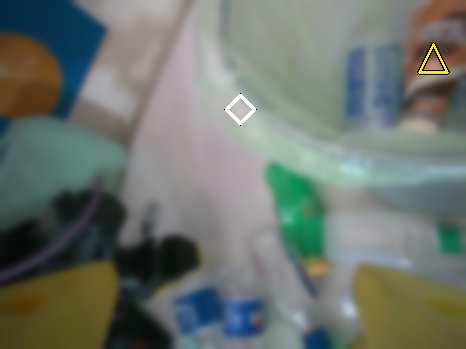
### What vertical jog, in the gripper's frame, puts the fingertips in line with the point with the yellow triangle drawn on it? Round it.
Offset is 0.05 meters up.

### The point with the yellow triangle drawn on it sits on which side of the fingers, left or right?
Right, no doubt.

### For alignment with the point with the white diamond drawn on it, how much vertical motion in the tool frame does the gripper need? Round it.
0.03 meters up.

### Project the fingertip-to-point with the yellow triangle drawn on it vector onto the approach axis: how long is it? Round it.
The point with the yellow triangle drawn on it: 0.21 meters.

